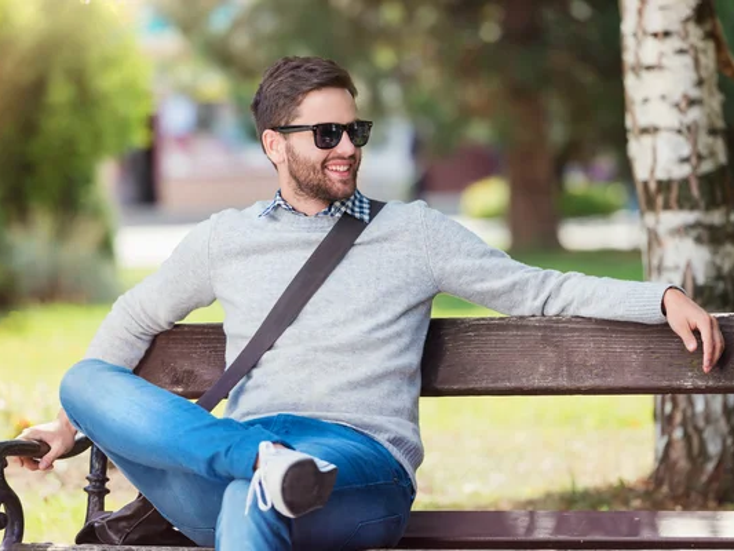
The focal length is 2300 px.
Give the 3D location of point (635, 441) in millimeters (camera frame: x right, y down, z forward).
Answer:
(1383, 855, 11826)

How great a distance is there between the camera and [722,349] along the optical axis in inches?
209

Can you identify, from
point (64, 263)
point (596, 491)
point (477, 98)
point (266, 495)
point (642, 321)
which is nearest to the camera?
point (266, 495)

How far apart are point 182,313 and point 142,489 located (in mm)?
750

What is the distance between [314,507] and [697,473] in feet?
14.5

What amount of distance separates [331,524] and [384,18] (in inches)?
1048

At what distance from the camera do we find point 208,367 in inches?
238

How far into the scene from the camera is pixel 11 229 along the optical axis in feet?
81.4

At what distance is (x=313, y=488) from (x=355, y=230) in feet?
4.03

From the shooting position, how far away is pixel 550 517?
5.90 m

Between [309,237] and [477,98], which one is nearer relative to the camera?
[309,237]

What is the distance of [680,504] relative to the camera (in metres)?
8.69

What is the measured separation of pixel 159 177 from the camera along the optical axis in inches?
2868

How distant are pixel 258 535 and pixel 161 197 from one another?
6862 cm

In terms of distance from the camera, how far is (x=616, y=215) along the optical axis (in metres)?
55.9

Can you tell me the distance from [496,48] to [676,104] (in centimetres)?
2112

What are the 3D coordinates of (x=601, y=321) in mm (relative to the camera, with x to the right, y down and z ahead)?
(569, 112, 5578)

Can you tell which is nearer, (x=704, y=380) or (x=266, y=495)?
(x=266, y=495)

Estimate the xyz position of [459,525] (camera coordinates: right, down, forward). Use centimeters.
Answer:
(23, 63, 578)

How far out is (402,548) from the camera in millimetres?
5252

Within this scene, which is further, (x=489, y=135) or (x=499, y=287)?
(x=489, y=135)

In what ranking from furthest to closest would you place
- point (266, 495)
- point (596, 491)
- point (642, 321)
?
point (596, 491) → point (642, 321) → point (266, 495)

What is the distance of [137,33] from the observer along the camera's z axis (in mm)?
26085
